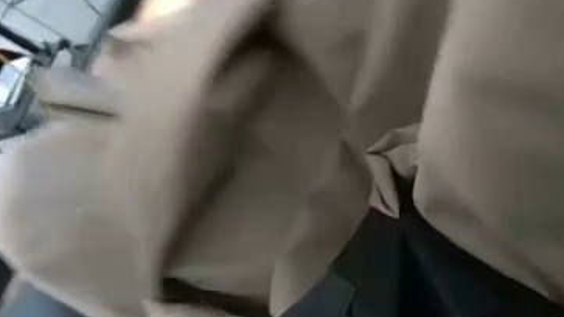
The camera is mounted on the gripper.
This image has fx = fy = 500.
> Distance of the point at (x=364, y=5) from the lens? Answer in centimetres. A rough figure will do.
Approximately 12 centimetres
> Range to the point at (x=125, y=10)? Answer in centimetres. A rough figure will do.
Approximately 48 centimetres
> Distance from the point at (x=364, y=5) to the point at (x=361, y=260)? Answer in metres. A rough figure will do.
Approximately 0.07 metres
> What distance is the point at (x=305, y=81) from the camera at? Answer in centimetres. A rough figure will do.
Approximately 13 centimetres
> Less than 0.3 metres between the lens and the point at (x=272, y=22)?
Yes
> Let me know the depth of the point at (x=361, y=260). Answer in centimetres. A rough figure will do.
Approximately 8 centimetres
